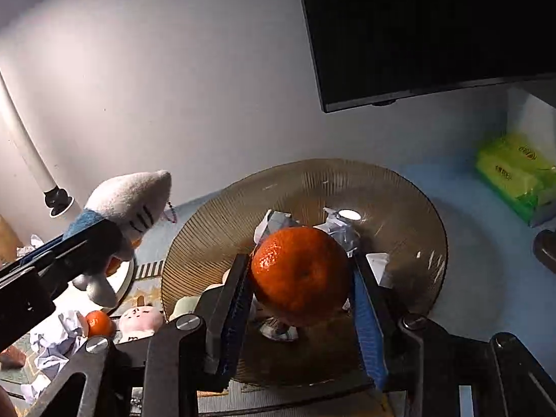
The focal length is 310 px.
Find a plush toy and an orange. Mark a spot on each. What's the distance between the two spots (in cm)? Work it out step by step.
Plush toy: at (131, 200), depth ≈ 15.6 cm
Orange: at (300, 268), depth ≈ 10.4 cm
Difference in the image plane ≈ 9.5 cm
Depth difference = 15.6 - 10.4 = 5.2 cm
Distance = √(difference in the image plane² + depth difference²) = √(9.5² + 5.2²) = 10.8 cm
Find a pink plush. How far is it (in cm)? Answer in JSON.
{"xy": [140, 321], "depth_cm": 28.3}
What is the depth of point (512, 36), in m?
0.250
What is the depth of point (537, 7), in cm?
22.5
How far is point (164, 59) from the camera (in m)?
0.331
